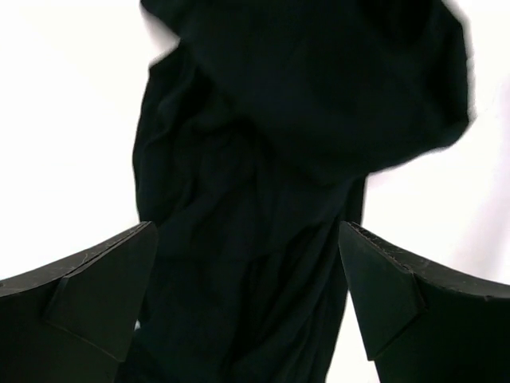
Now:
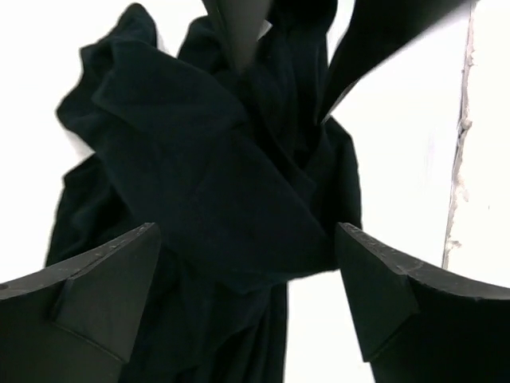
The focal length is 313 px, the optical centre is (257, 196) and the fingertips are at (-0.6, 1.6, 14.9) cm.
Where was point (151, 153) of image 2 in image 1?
[238, 27]
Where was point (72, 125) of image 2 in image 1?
[157, 10]
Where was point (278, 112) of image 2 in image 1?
out of view
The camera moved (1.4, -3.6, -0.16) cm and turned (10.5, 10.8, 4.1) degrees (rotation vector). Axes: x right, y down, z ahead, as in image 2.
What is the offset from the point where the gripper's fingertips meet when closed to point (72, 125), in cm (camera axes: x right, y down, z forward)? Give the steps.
Match in image 1: (157, 10)
Lens distortion: small
Without the rotation = (157, 10) rotated by (-10.5, -10.8, -4.1) degrees = (88, 79)
Parallax in y = 79 - 125 = -46 px
Pixels from centre = 79 - 196 = -117 px
Depth = (focal length * move down - pixels from centre * move ahead) / parallax = (313 * (-3.6) - (-117) * (-0.16)) / (-46) = (-1126.8 - 18.72) / (-46) = -1145.52 / (-46) = 24.9 cm
Right of the camera: about -14.9 cm
Down from the camera: about -5.7 cm
From the fingertips = (right, down, depth) - fingertips = (-14.9, -5.7, 24.9) - (-0.6, 1.6, 14.9) = (-14.3, -7.3, 10.0) cm
Between the fingers? no
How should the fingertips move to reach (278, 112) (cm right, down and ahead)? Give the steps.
Match in image 1: out of view, so can't triangulate
Depth by eye: about 21.4 cm
Right of the camera = (x - centre x) * depth / focal length = (278 - 257) * 21.4 / 313 = 1.4 cm
Down from the camera = (y - centre y) * depth / focal length = (112 - 196) * 21.4 / 313 = -5.7 cm
From the fingertips = (right, down, depth) - fingertips = (1.4, -5.7, 21.4) - (-0.6, 1.6, 14.9) = (2.0, -7.3, 6.5) cm
Between the fingers? no
